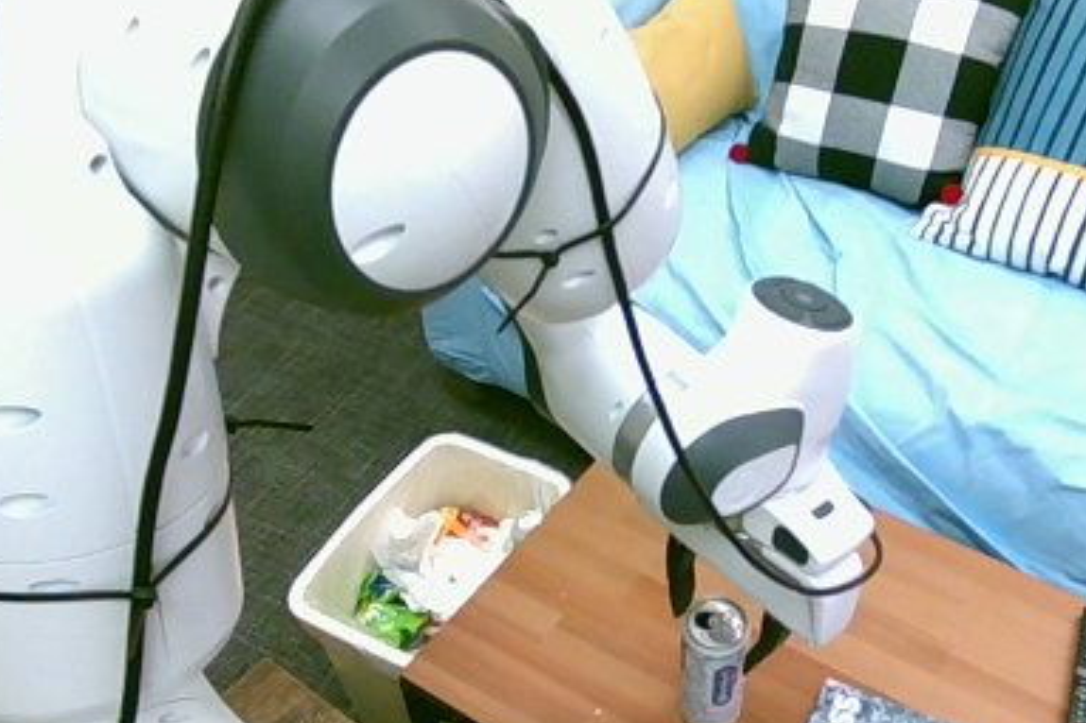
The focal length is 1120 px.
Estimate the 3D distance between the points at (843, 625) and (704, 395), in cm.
24.3
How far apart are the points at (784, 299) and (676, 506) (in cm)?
14.6
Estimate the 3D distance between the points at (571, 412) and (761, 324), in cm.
13.3
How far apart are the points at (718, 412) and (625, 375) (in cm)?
6.7
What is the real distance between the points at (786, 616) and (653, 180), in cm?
43.9
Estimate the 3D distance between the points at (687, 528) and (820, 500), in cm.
13.1
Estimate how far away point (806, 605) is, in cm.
81.2
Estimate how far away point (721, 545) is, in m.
0.858
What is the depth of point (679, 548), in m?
0.915
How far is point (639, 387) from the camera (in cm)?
68.9
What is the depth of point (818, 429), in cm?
73.6
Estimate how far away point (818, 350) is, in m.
0.691
